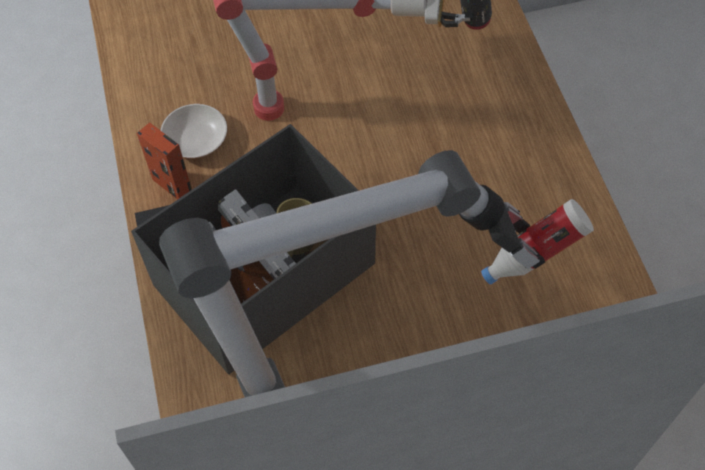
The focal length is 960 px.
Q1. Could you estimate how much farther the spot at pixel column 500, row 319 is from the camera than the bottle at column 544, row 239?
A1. 30cm

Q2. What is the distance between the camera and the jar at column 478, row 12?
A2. 205cm

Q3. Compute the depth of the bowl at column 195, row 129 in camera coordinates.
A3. 218cm

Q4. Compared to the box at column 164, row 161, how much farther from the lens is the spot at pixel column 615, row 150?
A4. 97cm

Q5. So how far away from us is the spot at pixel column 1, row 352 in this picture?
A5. 262cm

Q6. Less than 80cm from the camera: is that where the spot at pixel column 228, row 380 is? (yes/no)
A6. no

